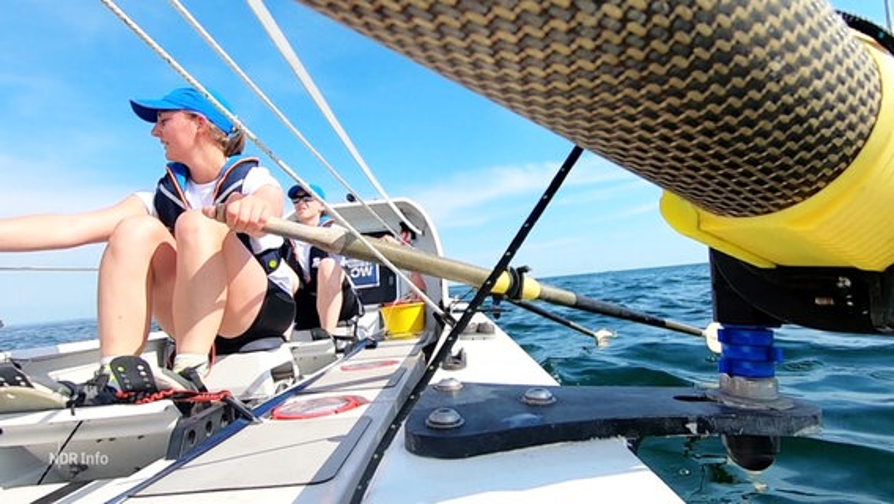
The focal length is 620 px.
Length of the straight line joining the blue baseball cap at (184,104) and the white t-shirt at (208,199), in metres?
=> 0.28 m
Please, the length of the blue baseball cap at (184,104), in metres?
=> 0.28 m
